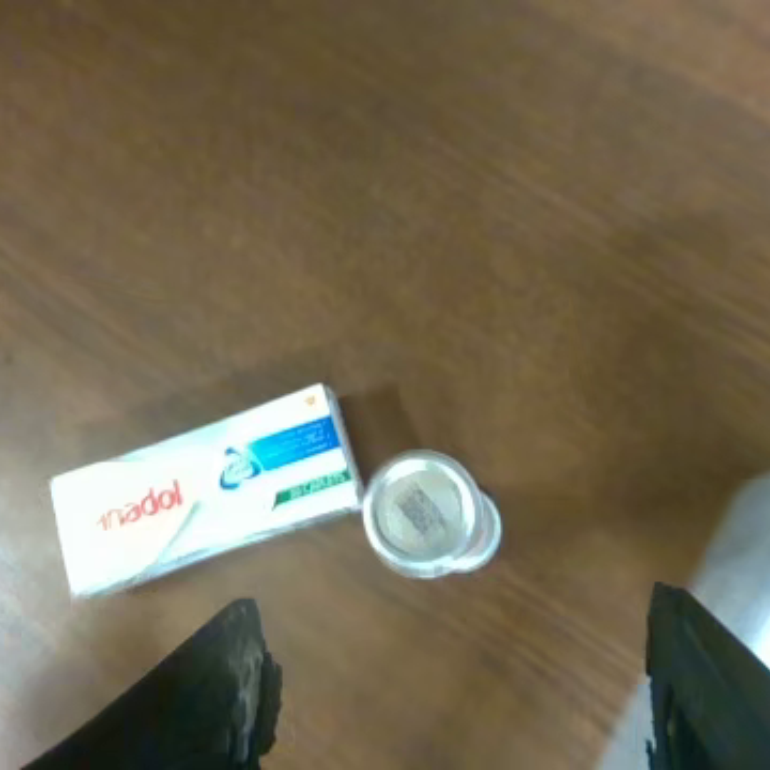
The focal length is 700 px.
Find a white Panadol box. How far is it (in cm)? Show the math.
Position in the image: (249, 478)
Edges: (61, 540), (346, 443)
Span in the image = √((346 - 61)² + (540 - 443)²) = 301 px
Real span ≈ 12.4 cm
Distance = focal length × real span / span in the image = 700 × 12.4 / 301 = 28.8 cm
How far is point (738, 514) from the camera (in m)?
0.282
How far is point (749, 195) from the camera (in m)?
0.312
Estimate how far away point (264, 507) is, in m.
0.274
